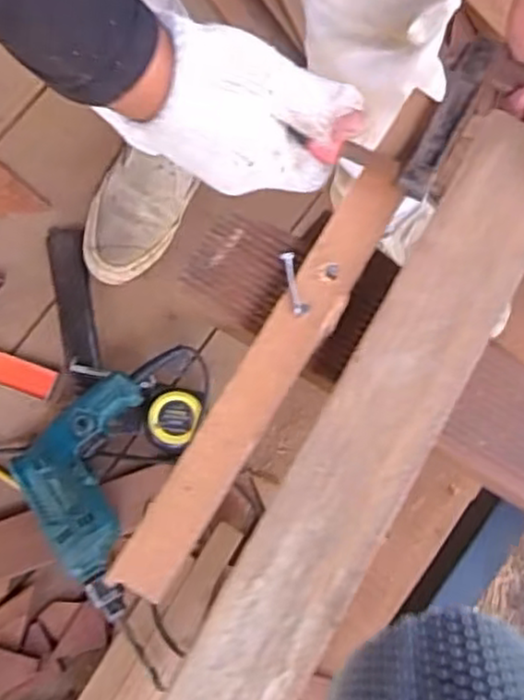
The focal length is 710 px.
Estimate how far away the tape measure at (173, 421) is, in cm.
84.9
